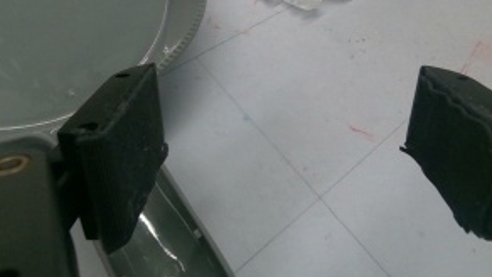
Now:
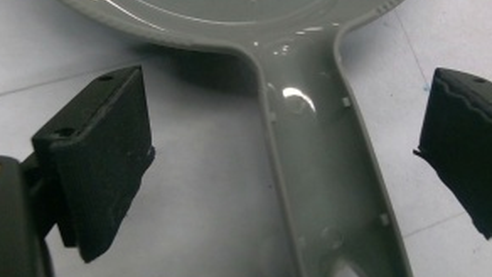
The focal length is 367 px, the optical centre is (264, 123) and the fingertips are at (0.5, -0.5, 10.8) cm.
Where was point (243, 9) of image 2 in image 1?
[63, 105]
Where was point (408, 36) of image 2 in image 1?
[219, 81]
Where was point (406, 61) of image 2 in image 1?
[223, 101]
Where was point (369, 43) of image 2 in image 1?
[187, 97]
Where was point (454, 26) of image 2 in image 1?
[255, 62]
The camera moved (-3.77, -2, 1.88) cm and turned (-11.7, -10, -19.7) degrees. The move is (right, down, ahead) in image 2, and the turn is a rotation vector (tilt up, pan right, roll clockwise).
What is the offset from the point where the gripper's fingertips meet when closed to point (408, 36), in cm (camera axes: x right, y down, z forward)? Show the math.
Same point in image 1: (219, 81)
Lens distortion: small
Corrected for the turn = (219, 81) rotated by (11.7, 10, 19.7) degrees = (312, 1)
Disparity in x = 312 - 408 = -96 px
Pixels from centre = 312 - 264 = 48 px
Depth = (focal length * move right - pixels from centre * move ahead) / disparity = (367 * (-3.77) - 48 * 1.88) / (-96) = (-1383.59 - 90.24) / (-96) = -1473.83 / (-96) = 15.4 cm
Right of the camera = (x - centre x) * depth / focal length = (408 - 264) * 15.4 / 367 = 6.0 cm
Down from the camera = (y - centre y) * depth / focal length = (36 - 123) * 15.4 / 367 = -3.7 cm
Offset = (right, down, depth) - fingertips = (6.0, -3.7, 15.4) - (0.5, -0.5, 10.8) = (5.5, -3.2, 4.6) cm
Between the fingers? no
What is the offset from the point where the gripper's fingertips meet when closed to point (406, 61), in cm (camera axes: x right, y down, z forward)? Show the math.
Same point in image 1: (223, 101)
Lens distortion: small
Corrected for the turn = (223, 101) rotated by (11.7, 10, 19.7) degrees = (309, 23)
Disparity in x = 309 - 406 = -97 px
Pixels from centre = 309 - 264 = 45 px
Depth = (focal length * move right - pixels from centre * move ahead) / disparity = (367 * (-3.77) - 45 * 1.88) / (-97) = (-1383.59 - 84.6) / (-97) = -1468.19 / (-97) = 15.1 cm
Right of the camera = (x - centre x) * depth / focal length = (406 - 264) * 15.1 / 367 = 5.8 cm
Down from the camera = (y - centre y) * depth / focal length = (61 - 123) * 15.1 / 367 = -2.6 cm
Offset = (right, down, depth) - fingertips = (5.8, -2.6, 15.1) - (0.5, -0.5, 10.8) = (5.3, -2.1, 4.3) cm
Between the fingers? no
